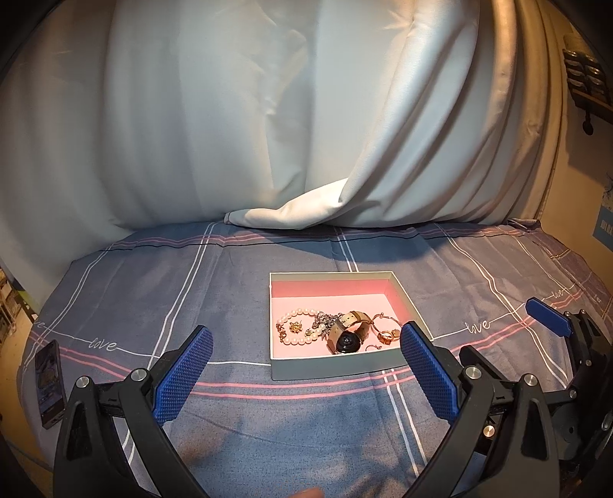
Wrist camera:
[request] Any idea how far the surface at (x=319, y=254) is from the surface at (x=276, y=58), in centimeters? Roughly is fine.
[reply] 40cm or so.
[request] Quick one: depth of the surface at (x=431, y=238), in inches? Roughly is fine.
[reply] 22in, roughly.
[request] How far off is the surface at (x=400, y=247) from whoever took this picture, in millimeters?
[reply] Maybe 504mm.
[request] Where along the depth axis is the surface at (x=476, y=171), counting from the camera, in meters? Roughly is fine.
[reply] That's 0.45m.
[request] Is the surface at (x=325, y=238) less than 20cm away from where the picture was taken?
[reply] No.
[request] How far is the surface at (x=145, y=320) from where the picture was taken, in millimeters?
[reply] 307mm, roughly.
